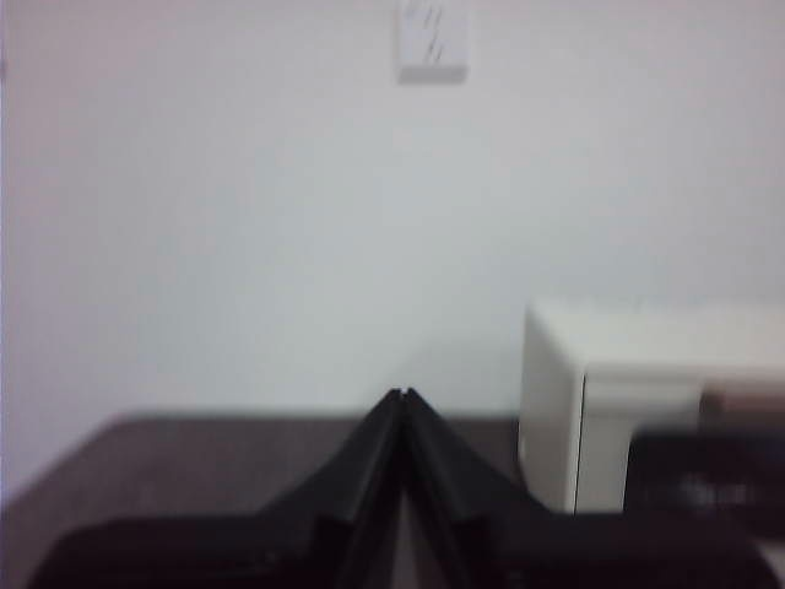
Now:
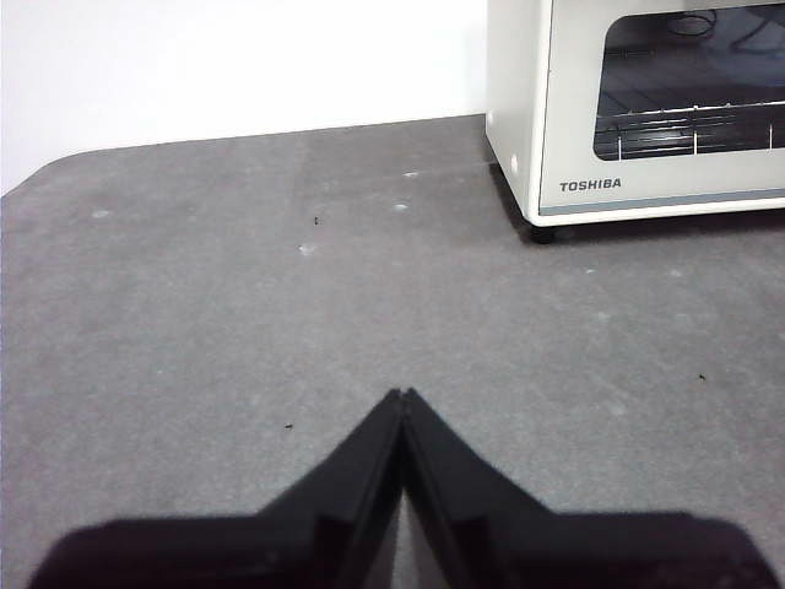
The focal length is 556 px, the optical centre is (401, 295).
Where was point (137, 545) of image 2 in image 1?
on the gripper
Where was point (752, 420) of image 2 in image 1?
out of view
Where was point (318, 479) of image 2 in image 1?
on the gripper
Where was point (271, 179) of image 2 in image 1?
hidden
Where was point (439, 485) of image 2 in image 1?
on the gripper
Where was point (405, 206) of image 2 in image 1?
hidden
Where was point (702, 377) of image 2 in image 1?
out of view
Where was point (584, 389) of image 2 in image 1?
out of view
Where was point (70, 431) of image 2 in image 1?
out of view
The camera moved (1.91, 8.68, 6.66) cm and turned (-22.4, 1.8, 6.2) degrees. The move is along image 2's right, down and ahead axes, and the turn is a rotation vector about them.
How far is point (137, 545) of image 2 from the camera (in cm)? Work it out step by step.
Match in image 1: it moves with the camera, so can't triangulate
Estimated depth ≈ 5.4 cm
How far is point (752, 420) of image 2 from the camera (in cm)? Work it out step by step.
Match in image 1: out of view, so can't triangulate
Estimated depth ≈ 26.6 cm
